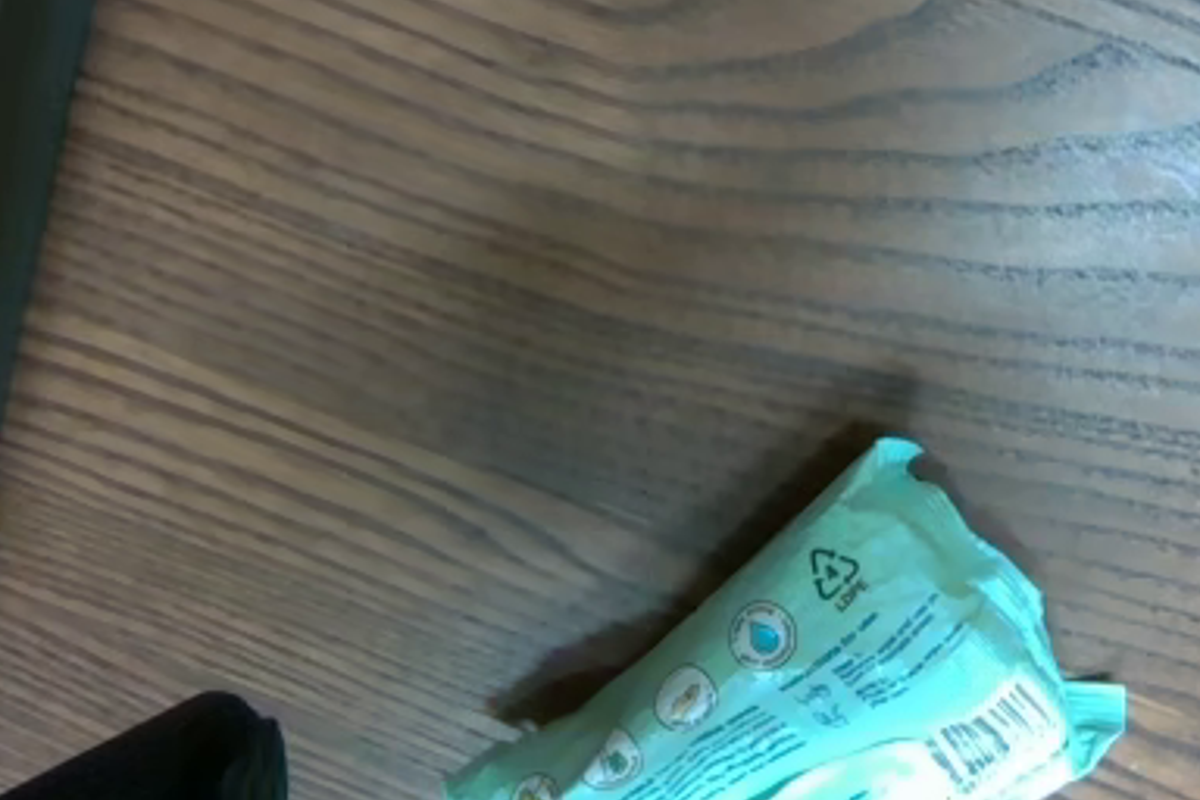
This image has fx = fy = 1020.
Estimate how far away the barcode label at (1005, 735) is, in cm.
20.1
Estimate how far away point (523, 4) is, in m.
0.197
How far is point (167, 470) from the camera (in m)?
0.225
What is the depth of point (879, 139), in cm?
19.6
